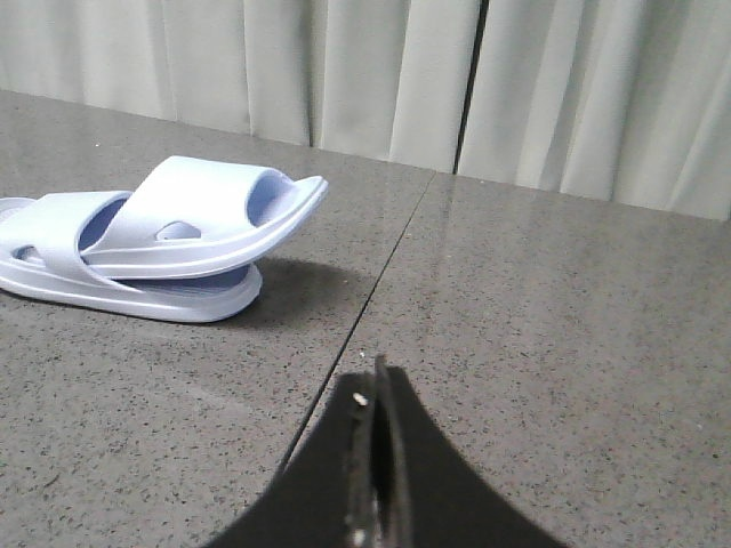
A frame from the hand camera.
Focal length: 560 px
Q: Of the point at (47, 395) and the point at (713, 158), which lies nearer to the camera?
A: the point at (47, 395)
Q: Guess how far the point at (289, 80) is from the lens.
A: Approximately 734 mm.
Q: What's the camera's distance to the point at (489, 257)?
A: I'd estimate 534 mm.
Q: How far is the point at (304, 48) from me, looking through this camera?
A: Somewhere near 718 mm.
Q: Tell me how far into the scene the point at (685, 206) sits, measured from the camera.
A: 675 mm or so.
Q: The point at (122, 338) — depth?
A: The point at (122, 338) sits about 381 mm away.
